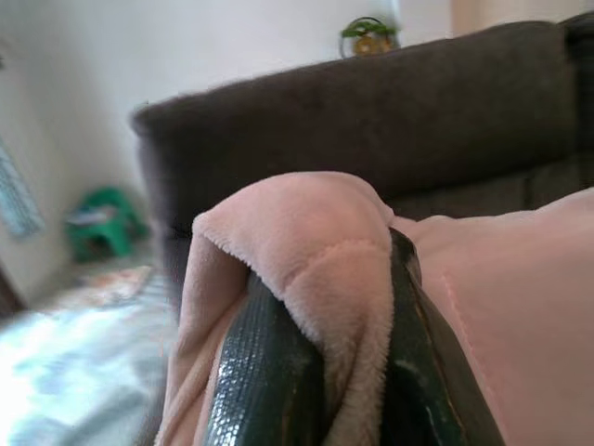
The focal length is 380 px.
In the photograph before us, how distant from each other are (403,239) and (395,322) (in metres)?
0.026

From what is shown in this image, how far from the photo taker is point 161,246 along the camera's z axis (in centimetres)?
66.3

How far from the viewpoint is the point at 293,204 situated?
0.066m

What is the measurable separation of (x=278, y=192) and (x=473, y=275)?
59mm

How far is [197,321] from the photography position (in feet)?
0.317

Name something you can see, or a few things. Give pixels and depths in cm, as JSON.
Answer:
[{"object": "pink pillow", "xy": [306, 251], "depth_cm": 5.8}]

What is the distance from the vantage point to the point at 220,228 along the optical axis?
77 millimetres

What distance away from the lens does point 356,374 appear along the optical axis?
0.055 metres

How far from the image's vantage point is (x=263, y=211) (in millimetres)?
69

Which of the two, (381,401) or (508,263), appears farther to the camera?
(508,263)

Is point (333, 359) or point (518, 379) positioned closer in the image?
point (333, 359)

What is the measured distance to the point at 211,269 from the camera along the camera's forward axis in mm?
86

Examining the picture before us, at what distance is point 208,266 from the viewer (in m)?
0.086

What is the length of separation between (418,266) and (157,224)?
0.644 m

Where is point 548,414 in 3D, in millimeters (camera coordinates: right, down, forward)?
(49, 38, 74)

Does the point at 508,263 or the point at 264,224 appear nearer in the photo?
the point at 264,224

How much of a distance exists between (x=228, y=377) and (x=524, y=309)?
0.073 metres

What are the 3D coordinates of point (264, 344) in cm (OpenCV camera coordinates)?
(-0.5, 1.8, 5.7)
